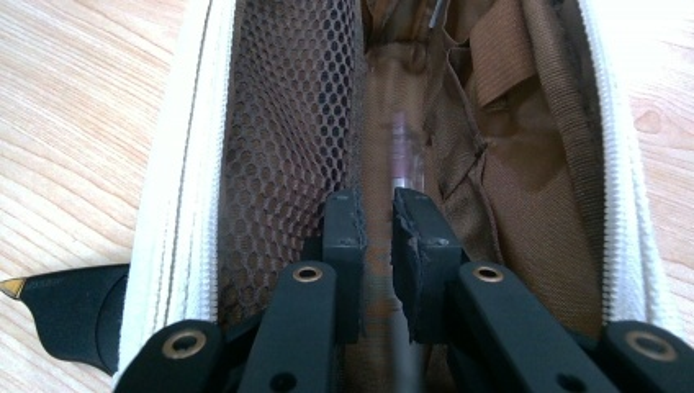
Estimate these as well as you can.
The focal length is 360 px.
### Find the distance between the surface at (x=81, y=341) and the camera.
approx. 0.140 metres

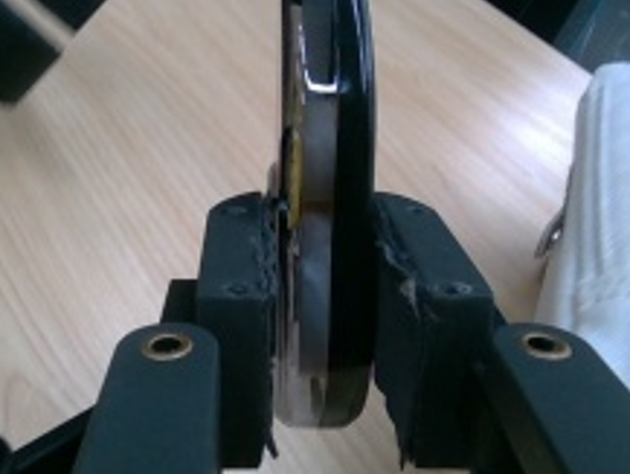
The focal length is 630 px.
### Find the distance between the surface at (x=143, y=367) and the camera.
approx. 0.066 metres

